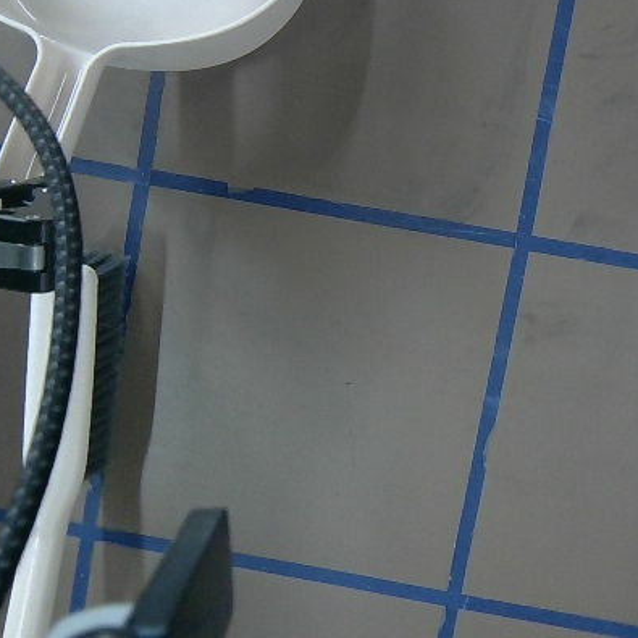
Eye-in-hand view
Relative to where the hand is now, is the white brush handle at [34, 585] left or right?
left
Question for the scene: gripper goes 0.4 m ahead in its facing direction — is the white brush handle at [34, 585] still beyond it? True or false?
false
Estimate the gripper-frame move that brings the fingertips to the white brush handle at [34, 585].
left: 0.225 m, down: 0.162 m, forward: 0.260 m
